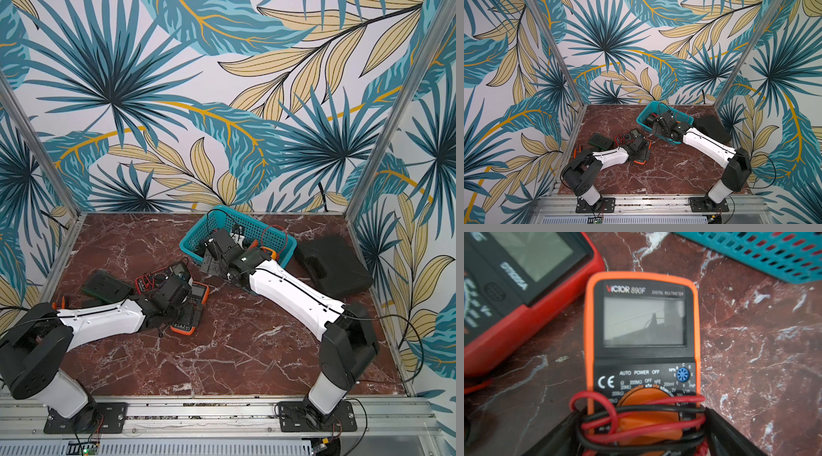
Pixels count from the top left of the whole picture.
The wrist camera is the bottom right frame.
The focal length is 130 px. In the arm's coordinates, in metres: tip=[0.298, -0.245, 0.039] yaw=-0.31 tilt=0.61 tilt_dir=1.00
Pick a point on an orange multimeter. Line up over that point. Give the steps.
Orange multimeter: at (642, 321)
Where the gripper would land: (642, 414)
Offset right in the picture ≈ -0.004 m
Offset up in the picture ≈ 0.062 m
Picture right, in the arm's axes = (cos(yaw), sin(yaw)) = (cos(-0.31), sin(-0.31)) = (0.952, -0.305)
Picture up, in the arm's axes = (-sin(yaw), cos(yaw)) = (0.305, 0.952)
Move = offset right × picture right + offset up × picture up = -0.004 × (0.952, -0.305) + 0.062 × (0.305, 0.952) = (0.015, 0.060) m
Goal = tip + move = (0.298, -0.245) + (0.015, 0.060) = (0.313, -0.185) m
Length of the move = √(0.015² + 0.060²) = 0.062 m
Lined up already (within 0.02 m)? 0.062 ≥ 0.02, so no
